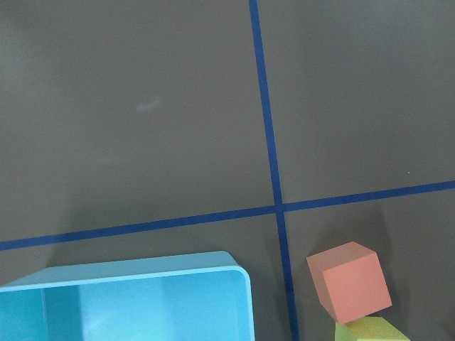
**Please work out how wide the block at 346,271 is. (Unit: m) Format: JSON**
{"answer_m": 0.079}

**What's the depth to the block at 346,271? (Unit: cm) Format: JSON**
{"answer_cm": 35.5}

